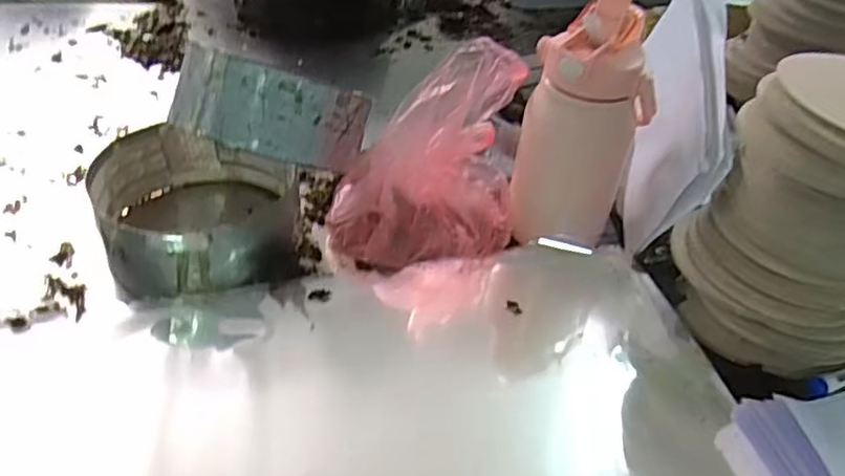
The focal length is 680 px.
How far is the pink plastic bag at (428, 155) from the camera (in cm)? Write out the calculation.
Endpoints: (472, 38), (470, 257)
Actual span ~ 20.3 cm
Span in the image = sqrt((472 - 470)**2 + (257 - 38)**2) = 219 px
Distance = focal length * actual span / span in the image = 680 * 20.3 / 219 = 63.0 cm
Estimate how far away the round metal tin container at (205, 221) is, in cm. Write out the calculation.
Endpoints: (91, 204), (298, 204)
Actual span ~ 19.4 cm
Span in the image = 298 - 91 = 207 px
Distance = focal length * actual span / span in the image = 680 * 19.4 / 207 = 63.7 cm
